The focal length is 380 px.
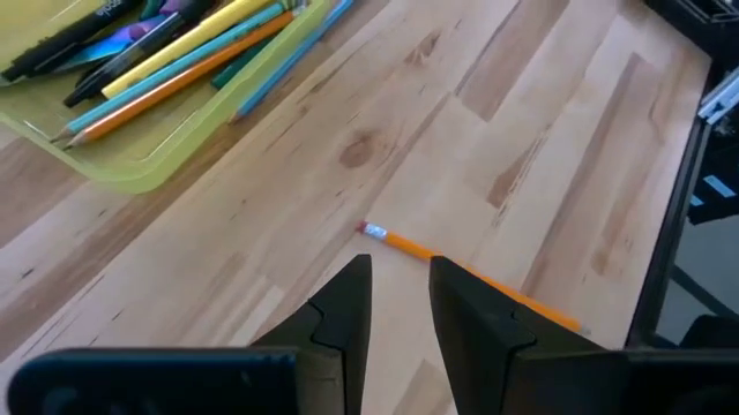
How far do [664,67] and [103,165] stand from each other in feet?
1.768

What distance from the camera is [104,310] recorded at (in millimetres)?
198

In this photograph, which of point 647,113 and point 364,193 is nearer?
point 364,193

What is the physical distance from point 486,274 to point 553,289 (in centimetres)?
5.8

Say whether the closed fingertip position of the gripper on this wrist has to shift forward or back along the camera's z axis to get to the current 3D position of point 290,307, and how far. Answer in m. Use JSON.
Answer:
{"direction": "forward", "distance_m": 0.115}

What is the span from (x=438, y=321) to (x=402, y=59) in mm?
264

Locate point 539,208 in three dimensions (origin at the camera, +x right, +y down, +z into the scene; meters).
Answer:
(0.135, -0.002, 0.302)

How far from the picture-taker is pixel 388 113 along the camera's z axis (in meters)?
0.289

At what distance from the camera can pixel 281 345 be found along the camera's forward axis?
58 millimetres

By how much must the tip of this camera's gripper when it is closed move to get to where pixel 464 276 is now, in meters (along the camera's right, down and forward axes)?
(0.012, -0.003, -0.019)

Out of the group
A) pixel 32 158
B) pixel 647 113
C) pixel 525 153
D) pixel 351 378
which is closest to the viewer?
pixel 351 378

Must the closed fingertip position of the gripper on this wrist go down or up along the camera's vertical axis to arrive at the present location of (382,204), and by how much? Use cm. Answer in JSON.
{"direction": "up", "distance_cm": 2.3}

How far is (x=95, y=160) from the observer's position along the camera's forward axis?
0.219 meters

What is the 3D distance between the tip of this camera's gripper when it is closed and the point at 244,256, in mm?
147

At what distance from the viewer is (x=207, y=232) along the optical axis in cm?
22.5

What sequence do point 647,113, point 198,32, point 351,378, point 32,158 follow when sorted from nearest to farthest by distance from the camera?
point 351,378
point 32,158
point 198,32
point 647,113

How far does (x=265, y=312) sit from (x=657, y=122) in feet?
1.368

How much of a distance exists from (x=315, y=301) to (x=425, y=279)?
188 millimetres

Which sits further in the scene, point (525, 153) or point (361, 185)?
point (525, 153)

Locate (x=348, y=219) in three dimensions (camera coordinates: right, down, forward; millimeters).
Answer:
(-16, 6, 253)

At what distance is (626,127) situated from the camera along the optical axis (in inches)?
14.28

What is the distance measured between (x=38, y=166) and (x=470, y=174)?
10.99 inches

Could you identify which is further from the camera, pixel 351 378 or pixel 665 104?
pixel 665 104

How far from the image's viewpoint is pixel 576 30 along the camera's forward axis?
1.272 ft

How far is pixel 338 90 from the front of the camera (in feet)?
0.928

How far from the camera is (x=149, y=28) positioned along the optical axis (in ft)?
0.798

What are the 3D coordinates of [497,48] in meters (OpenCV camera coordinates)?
(0.116, -0.151, 0.346)
